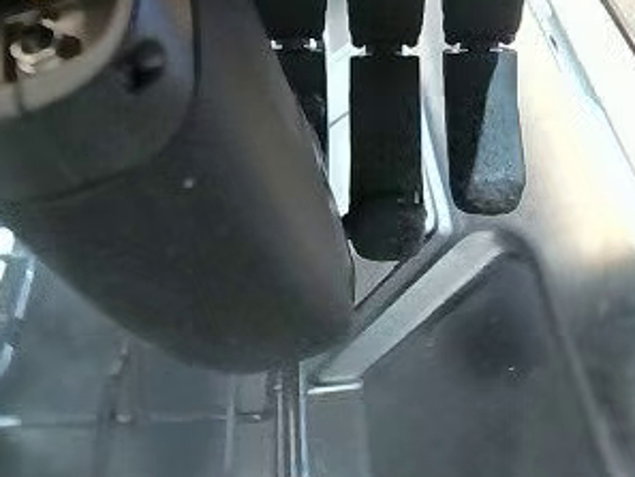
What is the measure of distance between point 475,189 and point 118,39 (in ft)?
0.314

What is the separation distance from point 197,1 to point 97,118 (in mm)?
14

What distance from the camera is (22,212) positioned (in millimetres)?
60

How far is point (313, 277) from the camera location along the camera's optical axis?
8.8 cm

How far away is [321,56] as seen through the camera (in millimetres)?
136

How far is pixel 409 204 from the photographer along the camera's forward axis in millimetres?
134

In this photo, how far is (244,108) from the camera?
0.064 m

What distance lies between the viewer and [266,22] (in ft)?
0.426

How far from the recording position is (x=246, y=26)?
0.215 ft

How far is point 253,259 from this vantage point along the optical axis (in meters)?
0.078

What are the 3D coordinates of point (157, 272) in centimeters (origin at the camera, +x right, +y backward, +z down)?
(-1.8, -7.3, 0.4)

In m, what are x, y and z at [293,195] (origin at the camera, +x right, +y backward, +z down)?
(-0.003, -0.078, -0.005)

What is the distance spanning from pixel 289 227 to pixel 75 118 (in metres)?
0.033

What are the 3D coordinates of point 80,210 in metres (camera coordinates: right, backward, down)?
(-0.022, -0.061, -0.003)

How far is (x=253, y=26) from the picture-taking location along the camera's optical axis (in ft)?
0.219
